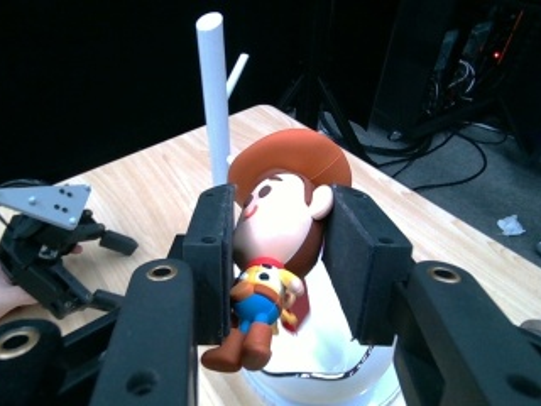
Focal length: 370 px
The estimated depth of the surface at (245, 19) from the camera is 116 centimeters.
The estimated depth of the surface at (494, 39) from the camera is 163 centimeters.
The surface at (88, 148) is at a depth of 87 centimeters.
